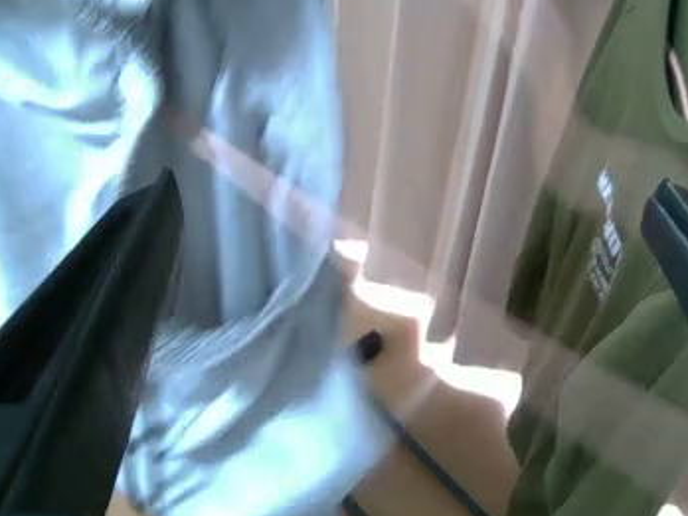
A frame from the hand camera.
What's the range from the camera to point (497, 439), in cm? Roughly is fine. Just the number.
109

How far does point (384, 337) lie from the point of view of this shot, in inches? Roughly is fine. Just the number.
49

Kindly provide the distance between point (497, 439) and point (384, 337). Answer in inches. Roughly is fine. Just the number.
11

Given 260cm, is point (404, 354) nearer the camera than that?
yes

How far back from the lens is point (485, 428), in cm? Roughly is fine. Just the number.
111

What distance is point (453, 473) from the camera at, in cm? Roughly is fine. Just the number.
105

